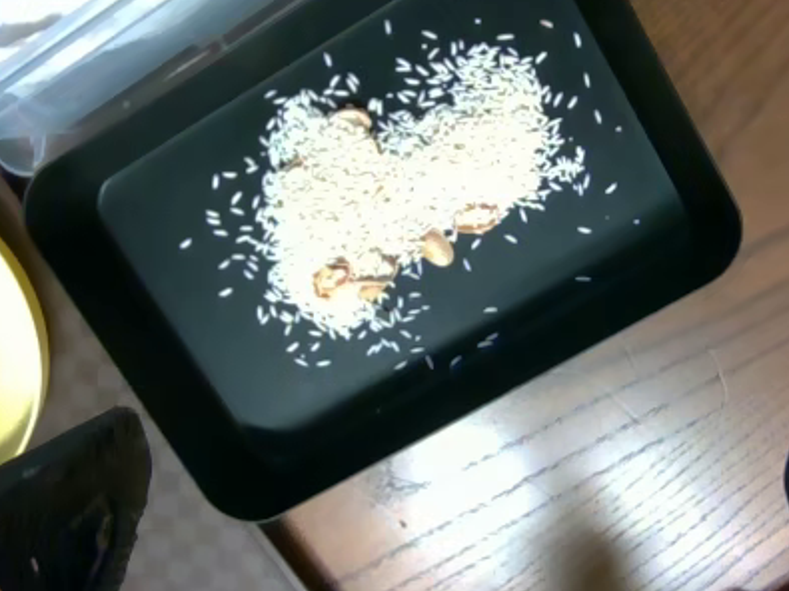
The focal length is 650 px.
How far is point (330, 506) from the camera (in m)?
0.340
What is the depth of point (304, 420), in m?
0.331
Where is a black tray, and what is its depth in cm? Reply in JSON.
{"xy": [276, 424], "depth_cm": 33.2}
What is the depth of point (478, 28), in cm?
29.8
